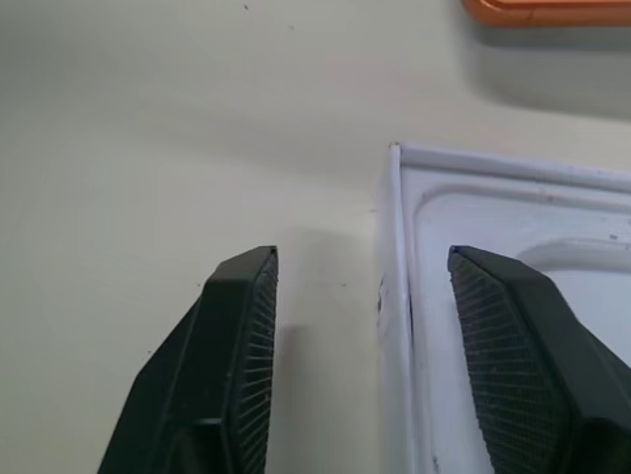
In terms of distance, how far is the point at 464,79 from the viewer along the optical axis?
0.176 metres

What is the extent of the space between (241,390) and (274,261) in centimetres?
3.3

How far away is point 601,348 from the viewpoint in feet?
0.209

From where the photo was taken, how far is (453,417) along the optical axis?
0.347ft

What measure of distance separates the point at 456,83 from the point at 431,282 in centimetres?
9.5

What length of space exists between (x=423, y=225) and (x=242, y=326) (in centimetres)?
5.7

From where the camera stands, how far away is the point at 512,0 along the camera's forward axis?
149mm

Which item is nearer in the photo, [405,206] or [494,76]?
[405,206]

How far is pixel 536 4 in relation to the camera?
0.150 m

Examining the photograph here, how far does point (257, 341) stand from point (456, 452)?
5.4cm

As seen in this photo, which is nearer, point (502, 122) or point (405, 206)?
point (405, 206)

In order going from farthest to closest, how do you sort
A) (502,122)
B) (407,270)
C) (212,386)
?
(502,122)
(407,270)
(212,386)

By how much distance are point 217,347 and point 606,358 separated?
4.8cm

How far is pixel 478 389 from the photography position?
82 mm

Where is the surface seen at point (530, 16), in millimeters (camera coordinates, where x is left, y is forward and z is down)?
(-64, 151, -65)

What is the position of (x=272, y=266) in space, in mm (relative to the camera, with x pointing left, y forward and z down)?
(8, 93, 5)

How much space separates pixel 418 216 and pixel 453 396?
39 millimetres

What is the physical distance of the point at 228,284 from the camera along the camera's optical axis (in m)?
0.075

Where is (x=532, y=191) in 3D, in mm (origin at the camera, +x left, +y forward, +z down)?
(-50, 119, -11)

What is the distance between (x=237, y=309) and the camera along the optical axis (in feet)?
0.233

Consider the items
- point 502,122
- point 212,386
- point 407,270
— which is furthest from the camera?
point 502,122

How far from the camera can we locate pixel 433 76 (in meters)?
0.175
